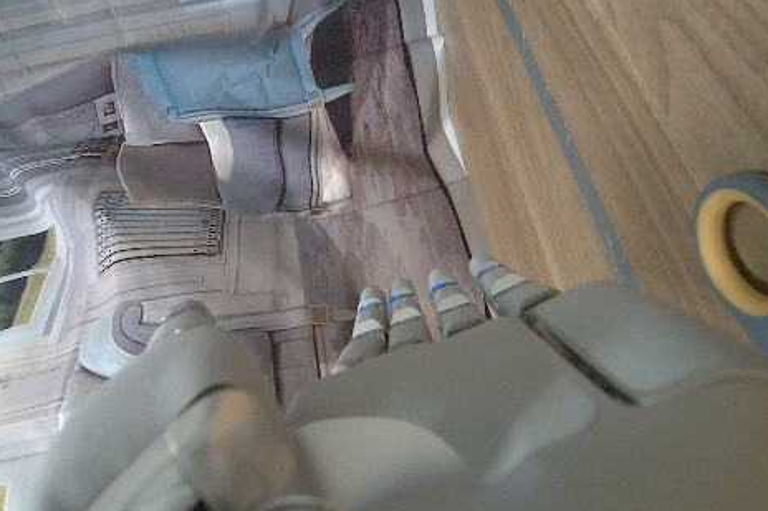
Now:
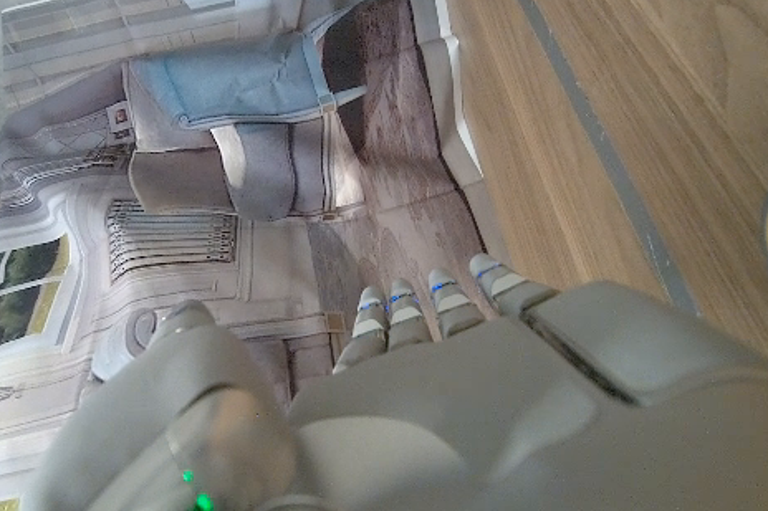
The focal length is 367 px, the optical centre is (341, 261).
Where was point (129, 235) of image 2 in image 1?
[117, 228]
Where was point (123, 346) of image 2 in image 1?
[109, 337]
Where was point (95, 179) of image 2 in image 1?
[82, 171]
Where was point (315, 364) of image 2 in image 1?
[299, 356]
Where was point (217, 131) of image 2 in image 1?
[206, 125]
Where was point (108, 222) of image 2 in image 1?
[95, 214]
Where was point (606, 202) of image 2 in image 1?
[572, 201]
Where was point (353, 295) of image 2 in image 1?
[338, 289]
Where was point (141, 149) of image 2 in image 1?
[129, 142]
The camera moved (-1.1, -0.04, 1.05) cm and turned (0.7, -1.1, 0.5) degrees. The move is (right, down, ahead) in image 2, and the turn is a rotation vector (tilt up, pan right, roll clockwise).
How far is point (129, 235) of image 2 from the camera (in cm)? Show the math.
In image 1: (117, 228)
Lens distortion: small
With the camera's turn undone = (117, 228) rotated by (-0.7, 1.1, -0.5) degrees = (127, 235)
Parallax in x = 127 - 129 = -2 px, too small to triangulate
Depth ≈ 51.5 cm
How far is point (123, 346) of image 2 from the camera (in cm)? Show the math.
In image 1: (109, 337)
Lens distortion: small
With the camera's turn undone = (109, 337) rotated by (-0.7, 1.1, -0.5) degrees = (119, 343)
Parallax in x = 119 - 123 = -4 px, too small to triangulate
Depth ≈ 44.9 cm
